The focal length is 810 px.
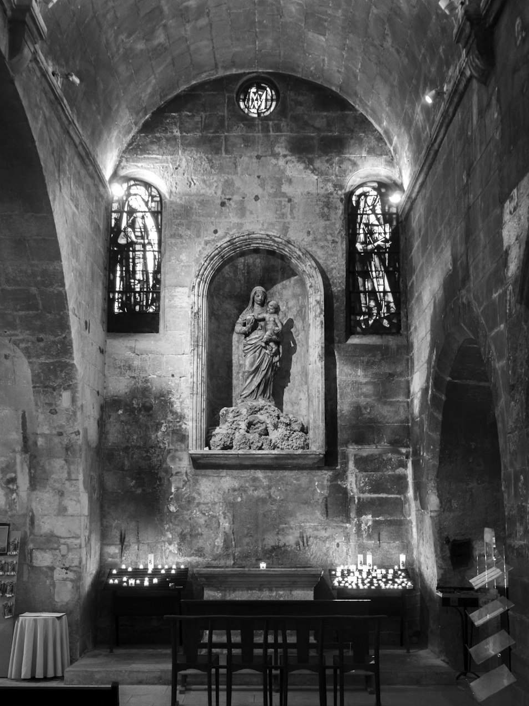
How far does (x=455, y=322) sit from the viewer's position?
25.9 feet

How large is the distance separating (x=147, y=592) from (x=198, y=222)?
4928 millimetres

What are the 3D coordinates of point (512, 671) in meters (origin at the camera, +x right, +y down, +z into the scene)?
(1.84, 2.36, 5.97)

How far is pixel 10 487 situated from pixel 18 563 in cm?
85

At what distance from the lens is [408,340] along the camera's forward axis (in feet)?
35.3

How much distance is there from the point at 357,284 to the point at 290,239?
1124 mm

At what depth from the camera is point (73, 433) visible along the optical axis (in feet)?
30.0

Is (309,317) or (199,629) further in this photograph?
(309,317)

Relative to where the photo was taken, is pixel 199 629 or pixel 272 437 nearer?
pixel 199 629

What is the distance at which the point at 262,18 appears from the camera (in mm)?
10351

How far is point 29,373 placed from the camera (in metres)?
9.05

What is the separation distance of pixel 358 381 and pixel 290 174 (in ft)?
9.96

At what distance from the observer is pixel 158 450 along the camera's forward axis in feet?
34.5

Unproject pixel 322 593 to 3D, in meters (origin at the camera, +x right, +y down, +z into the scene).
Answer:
(0.73, 3.00, 10.07)

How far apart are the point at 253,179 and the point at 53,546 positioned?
18.2 feet

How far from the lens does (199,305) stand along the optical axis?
35.4ft

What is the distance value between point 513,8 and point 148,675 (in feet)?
23.4

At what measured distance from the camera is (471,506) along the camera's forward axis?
9144 millimetres

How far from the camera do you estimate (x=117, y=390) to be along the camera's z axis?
34.8 feet

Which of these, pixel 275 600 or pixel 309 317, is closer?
pixel 275 600

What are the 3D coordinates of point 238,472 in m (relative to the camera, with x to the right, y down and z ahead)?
(-0.33, 1.55, 10.45)
